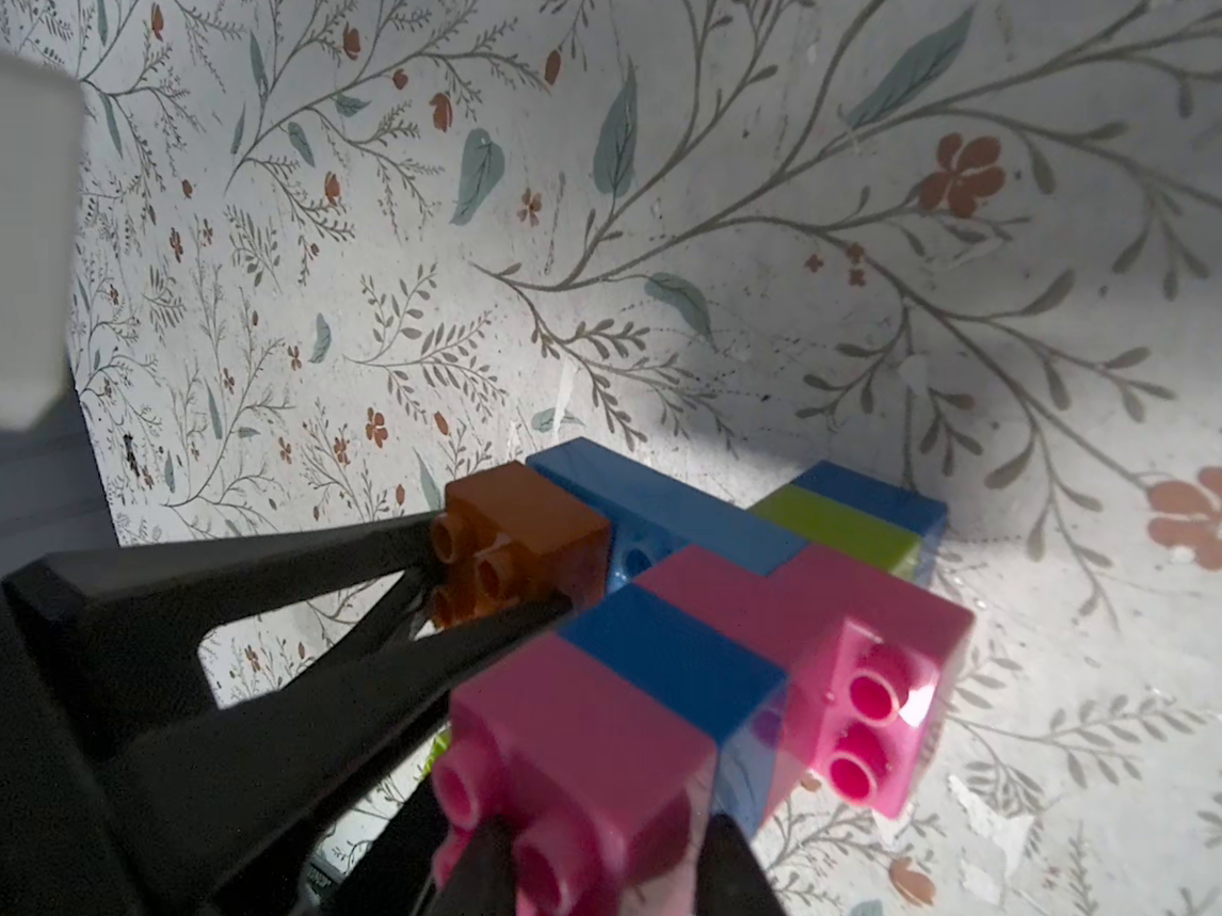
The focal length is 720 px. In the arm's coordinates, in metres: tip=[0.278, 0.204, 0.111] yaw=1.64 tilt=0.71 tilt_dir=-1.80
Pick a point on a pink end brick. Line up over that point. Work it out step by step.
Pink end brick: at (575, 735)
Going straight down, the gripper lands at: (622, 851)
Gap right in the picture ~ -0.006 m
Gap up in the picture ~ 0.016 m
Picture right, in the arm's axes = (cos(yaw), sin(yaw)) = (cos(1.64), sin(1.64)) = (-0.069, 0.998)
Picture up, in the arm's axes = (-sin(yaw), cos(yaw)) = (-0.998, -0.069)
Move = gap right * picture right + gap up * picture up = -0.006 * (-0.069, 0.998) + 0.016 * (-0.998, -0.069) = (-0.016, -0.007) m
New position = tip + move = (0.278, 0.204) + (-0.016, -0.007) = (0.262, 0.197) m
Length of the move = sqrt((-0.016)**2 + (-0.007)**2) = 0.017 m
Lined up already (within 0.02 m)? 0.017 < 0.02, so yes
